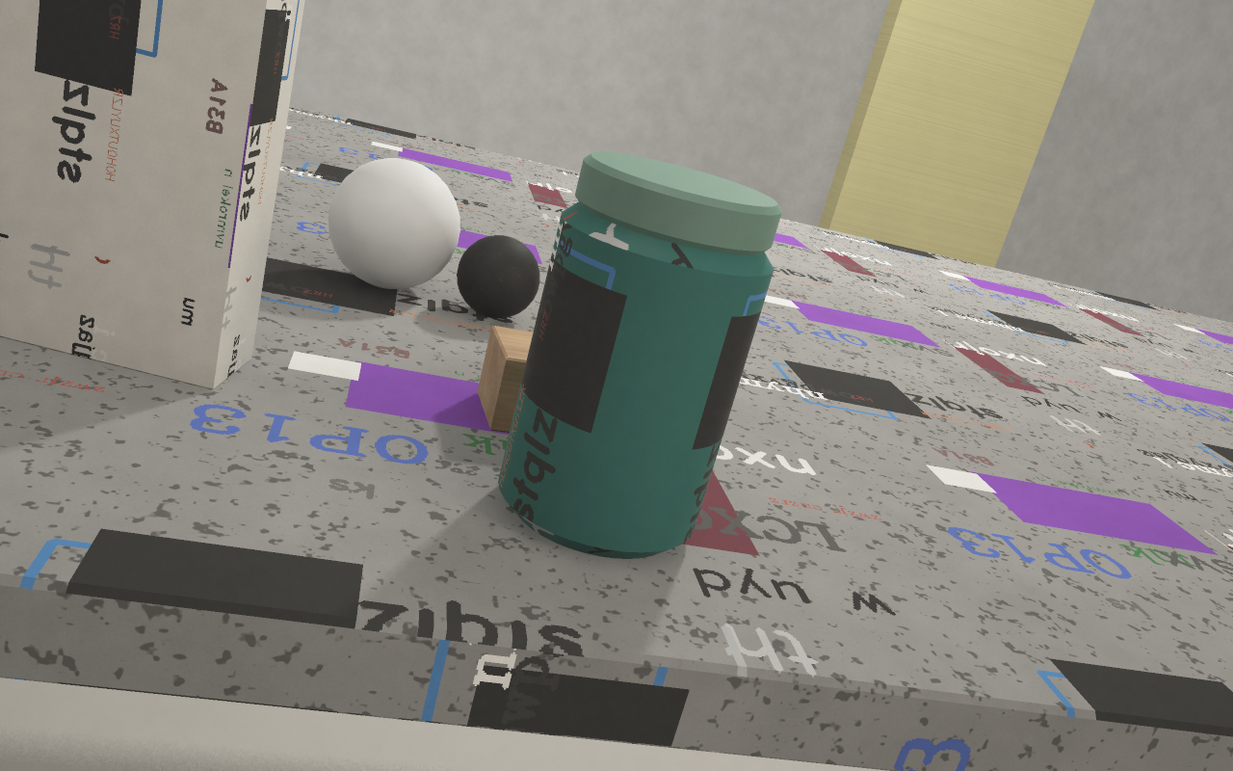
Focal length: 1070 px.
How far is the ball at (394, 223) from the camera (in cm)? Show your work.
Actual span ≈ 6.4 cm
Edge pixels: (328, 223), (459, 223)
Span in pixels = 459 − 328 = 131 px
Depth = focal length × actual span ÷ span in pixels = 1070 × 6.4 ÷ 131 = 52.3 cm
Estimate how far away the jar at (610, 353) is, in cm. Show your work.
Actual span ≈ 6.6 cm
Edge pixels: (533, 334), (738, 385)
Span in pixels = √((738 − 533)² + (385 − 334)²) = 211 px
Depth = focal length × actual span ÷ span in pixels = 1070 × 6.6 ÷ 211 = 33.5 cm
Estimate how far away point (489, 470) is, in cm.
38.0
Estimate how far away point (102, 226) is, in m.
0.367
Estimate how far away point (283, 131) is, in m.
0.390
